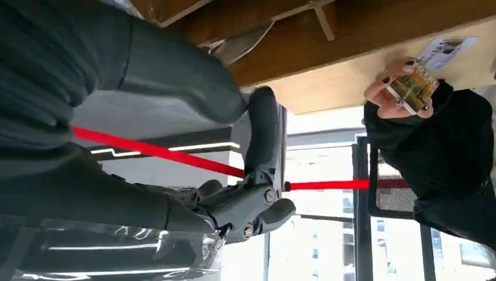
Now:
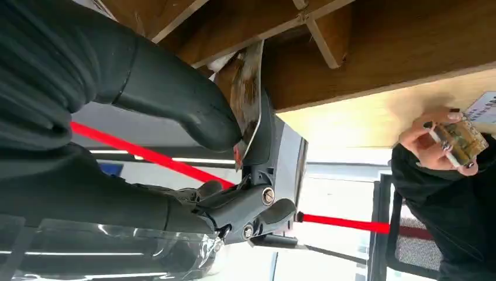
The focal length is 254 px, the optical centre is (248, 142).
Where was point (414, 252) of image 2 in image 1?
[392, 200]
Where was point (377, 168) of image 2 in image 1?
[353, 131]
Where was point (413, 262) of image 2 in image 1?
[392, 208]
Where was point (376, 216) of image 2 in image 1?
[356, 175]
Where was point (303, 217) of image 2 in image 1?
[290, 186]
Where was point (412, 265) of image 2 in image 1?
[391, 210]
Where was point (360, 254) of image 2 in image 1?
[346, 214]
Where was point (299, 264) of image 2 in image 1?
[291, 233]
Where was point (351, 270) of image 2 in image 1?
[339, 231]
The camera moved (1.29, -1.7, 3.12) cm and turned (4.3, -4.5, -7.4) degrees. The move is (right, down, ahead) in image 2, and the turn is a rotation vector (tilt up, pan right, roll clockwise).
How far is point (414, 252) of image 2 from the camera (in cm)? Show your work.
Same point in image 1: (392, 200)
Lens distortion: small
Corrected for the turn = (392, 200) rotated by (-4.3, 4.5, 7.4) degrees = (413, 245)
Parallax in y = 245 - 252 = -7 px, too small to triangulate
Estimated depth: about 84.2 cm
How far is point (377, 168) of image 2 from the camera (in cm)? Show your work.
Same point in image 1: (353, 131)
Lens distortion: small
Corrected for the turn = (353, 131) rotated by (-4.3, 4.5, 7.4) degrees = (377, 165)
Parallax in y = 165 - 168 = -3 px, too small to triangulate
Estimated depth: about 320.9 cm
